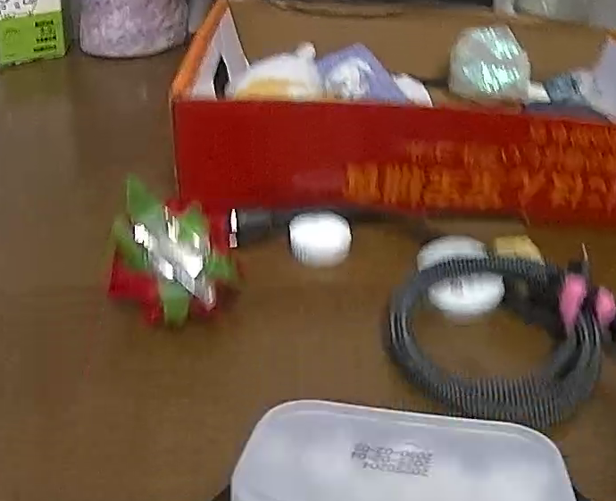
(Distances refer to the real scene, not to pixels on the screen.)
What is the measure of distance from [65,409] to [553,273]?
215 millimetres

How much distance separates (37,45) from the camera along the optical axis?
0.60 metres

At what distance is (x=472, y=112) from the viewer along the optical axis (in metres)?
0.32

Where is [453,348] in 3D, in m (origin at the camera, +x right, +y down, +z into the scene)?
(0.061, 0.041, 0.274)

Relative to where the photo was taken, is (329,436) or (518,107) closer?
(329,436)

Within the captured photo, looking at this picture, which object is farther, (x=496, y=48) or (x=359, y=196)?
(x=496, y=48)

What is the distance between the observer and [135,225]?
278mm

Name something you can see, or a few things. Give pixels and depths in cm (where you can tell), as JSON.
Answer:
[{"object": "red-green foil ornament", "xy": [167, 264], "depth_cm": 27.4}, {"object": "coiled cable", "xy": [485, 345]}]

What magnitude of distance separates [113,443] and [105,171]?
0.722ft

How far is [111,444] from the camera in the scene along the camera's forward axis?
0.759 feet

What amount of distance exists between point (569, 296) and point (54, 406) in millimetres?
219

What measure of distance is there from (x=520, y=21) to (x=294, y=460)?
48.8 cm

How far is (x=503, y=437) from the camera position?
107mm

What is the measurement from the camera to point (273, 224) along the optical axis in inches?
13.26

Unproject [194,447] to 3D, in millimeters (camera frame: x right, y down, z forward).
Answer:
(-42, 70, 230)

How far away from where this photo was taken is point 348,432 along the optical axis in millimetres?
109

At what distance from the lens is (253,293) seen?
30.5 cm

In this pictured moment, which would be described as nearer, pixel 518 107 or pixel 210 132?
pixel 210 132
